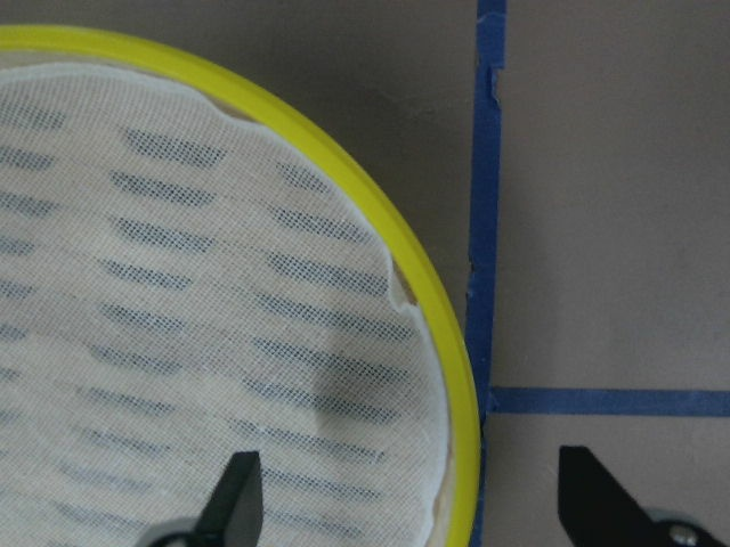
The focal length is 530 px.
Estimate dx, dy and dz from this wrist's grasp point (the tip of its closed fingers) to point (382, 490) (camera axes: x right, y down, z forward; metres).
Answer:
(-0.007, 0.013, 0.012)

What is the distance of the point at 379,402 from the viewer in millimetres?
170

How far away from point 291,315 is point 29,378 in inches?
3.49

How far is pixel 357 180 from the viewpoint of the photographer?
135 mm

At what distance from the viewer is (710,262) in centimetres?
18.9

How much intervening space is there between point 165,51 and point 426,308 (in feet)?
0.31

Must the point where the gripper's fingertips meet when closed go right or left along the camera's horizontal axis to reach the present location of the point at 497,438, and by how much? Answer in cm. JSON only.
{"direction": "right", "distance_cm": 3.7}

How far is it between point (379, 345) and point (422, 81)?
0.09m

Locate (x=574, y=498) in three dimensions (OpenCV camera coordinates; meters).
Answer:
(0.053, 0.058, 0.137)

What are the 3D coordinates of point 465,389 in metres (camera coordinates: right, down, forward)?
(0.028, 0.033, 0.150)

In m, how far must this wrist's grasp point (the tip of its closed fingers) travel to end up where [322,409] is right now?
0.03

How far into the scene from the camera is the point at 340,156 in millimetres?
139

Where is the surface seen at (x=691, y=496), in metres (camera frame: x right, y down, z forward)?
(0.122, 0.084, 0.199)

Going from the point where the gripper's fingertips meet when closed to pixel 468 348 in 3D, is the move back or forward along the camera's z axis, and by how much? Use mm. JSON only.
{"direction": "forward", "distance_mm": 34}

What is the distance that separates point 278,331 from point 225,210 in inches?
1.64

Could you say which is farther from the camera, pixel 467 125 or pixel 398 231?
pixel 467 125

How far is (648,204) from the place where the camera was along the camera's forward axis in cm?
18.7

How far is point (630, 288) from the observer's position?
7.50 inches

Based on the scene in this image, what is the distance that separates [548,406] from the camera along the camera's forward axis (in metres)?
0.20

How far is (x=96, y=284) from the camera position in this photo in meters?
0.17

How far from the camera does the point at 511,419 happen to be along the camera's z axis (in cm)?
19.7

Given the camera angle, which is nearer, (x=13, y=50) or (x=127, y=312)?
(x=13, y=50)

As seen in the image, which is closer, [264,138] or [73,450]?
[264,138]

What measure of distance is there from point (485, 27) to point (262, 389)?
0.470 ft

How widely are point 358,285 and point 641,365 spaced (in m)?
0.11
